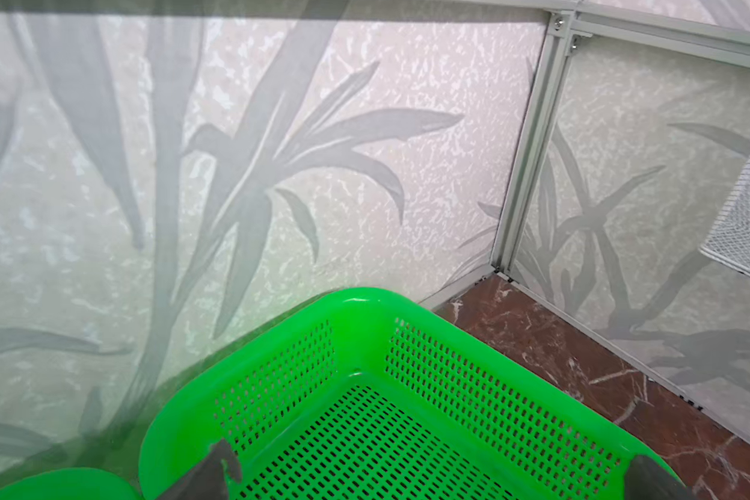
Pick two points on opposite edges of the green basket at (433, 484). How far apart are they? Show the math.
Real size ≈ 38.7 cm
Opposite edges: (141, 450), (649, 450)
Size in the image = 649 − 141 = 508 px
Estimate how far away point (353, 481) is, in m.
0.37
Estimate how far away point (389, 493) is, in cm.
36.8
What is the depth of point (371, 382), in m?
0.46
